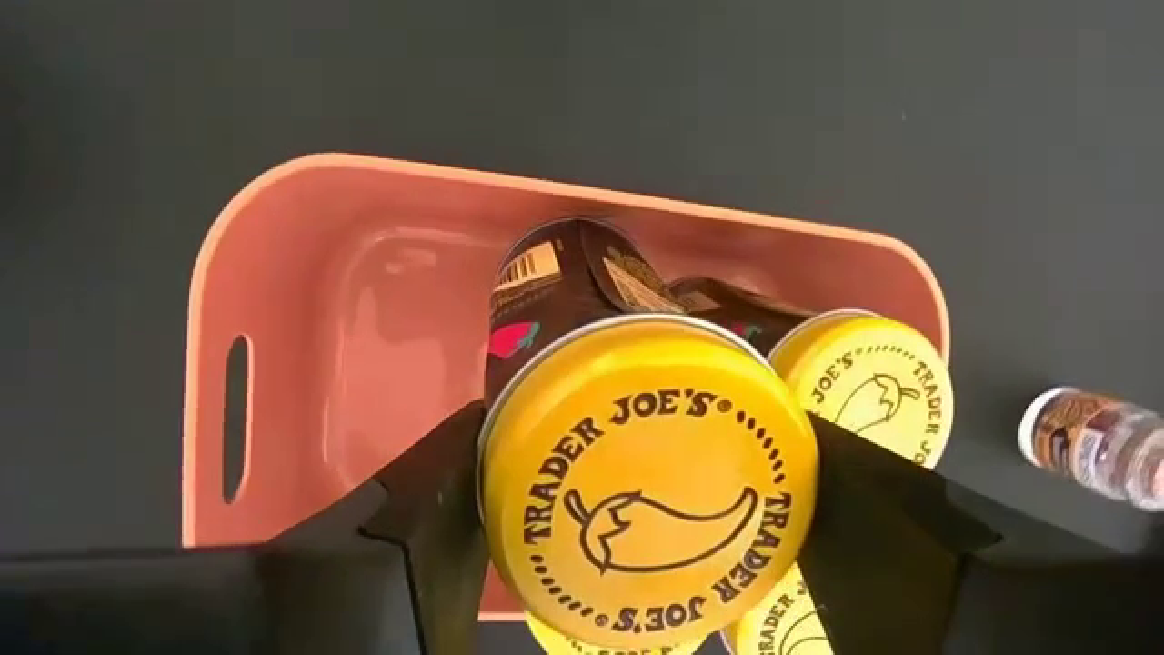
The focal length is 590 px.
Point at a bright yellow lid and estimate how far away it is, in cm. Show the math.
Location: (648, 464)
Edges: (518, 593), (774, 374)
Size in pixels = sqrt((774 - 518)**2 + (593 - 374)**2) = 337 px
Actual size ~ 4.6 cm
Distance = focal length * actual size / size in pixels = 590 * 4.6 / 337 = 8.1 cm
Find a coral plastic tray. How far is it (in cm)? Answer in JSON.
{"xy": [357, 242], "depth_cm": 20.8}
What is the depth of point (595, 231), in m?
0.164
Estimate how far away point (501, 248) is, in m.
0.220
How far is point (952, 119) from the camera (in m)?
0.249
